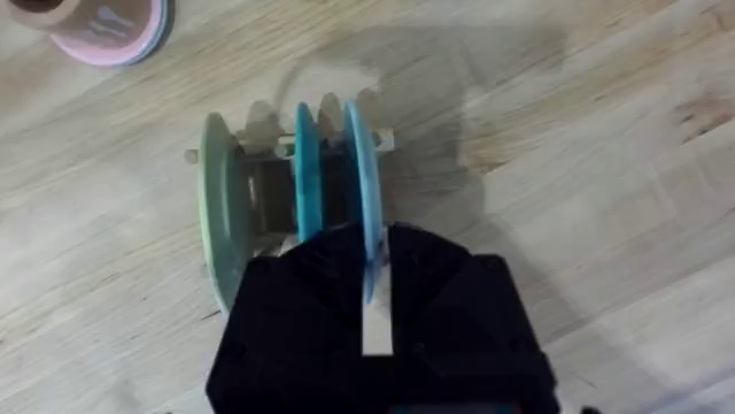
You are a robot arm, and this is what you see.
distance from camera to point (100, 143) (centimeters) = 30.1
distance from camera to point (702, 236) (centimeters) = 30.5
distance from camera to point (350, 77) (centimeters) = 29.3
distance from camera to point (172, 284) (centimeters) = 31.4
